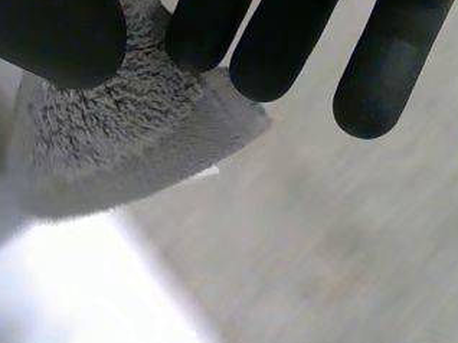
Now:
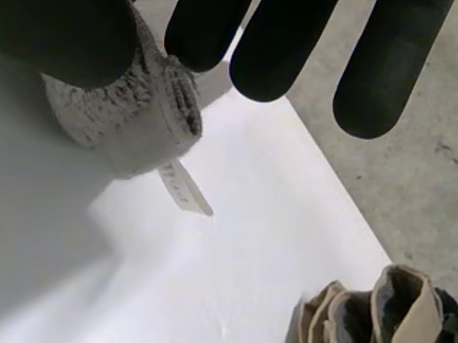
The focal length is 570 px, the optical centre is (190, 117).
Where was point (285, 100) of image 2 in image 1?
[142, 241]
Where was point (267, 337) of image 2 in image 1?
out of view
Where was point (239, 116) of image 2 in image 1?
[78, 288]
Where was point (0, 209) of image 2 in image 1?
out of view
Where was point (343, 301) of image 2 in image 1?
out of view
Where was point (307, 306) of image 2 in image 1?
out of view
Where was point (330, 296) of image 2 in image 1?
out of view
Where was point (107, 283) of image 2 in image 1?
out of view
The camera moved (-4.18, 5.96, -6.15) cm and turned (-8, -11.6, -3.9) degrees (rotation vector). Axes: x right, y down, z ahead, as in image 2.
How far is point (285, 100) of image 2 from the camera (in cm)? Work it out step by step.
In image 1: (142, 241)
Lens distortion: small
With the camera's turn undone = (142, 241) rotated by (8, 11.6, 3.9) degrees = (252, 160)
Parallax in y = 160 - 100 = 60 px
Pixels from centre = 160 - 117 = 43 px
Depth = (focal length × move down - pixels from centre × move ahead) / parallax = (570 × 5.96 - 43 × (-6.15)) / 60 = (3397.2 - (-264.45)) / 60 = 3661.65 / 60 = 61.0 cm
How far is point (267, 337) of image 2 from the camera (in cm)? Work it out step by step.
In image 1: out of view, so can't triangulate
Depth by eye ≈ 29.9 cm
